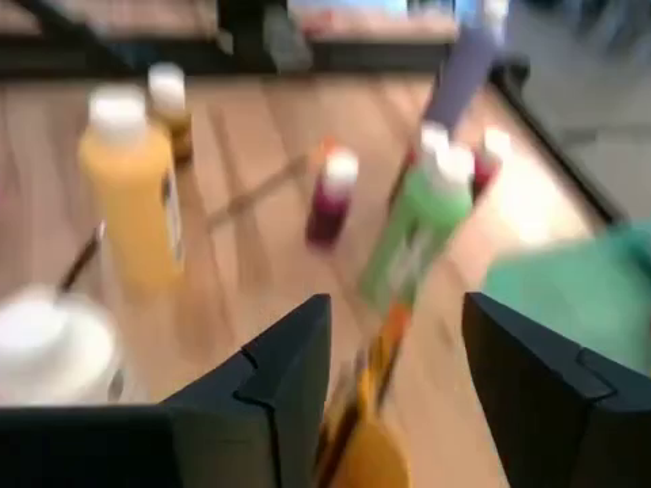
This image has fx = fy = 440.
would 89 millimetres of forward travel leave the gripper short of the yellow bottle seen at <125, 148>
Write 1 for yes and 0 for no.
Answer: 1
remaining TCP advance to the white bottle seen at <46, 338> (mm)?
Answer: It's 40 millimetres.
How far to go forward till I'm level with the white cap seen at <118, 117> (mm)?
Answer: Roughly 146 millimetres.
L/R offset to the white cap seen at <118, 117> from the tips (mm)?
Answer: Best guess: 143 millimetres left.
What lateral offset separates the yellow bottle seen at <125, 148> from the gripper's fingertips (mm)?
Answer: 146 millimetres left, roughly.
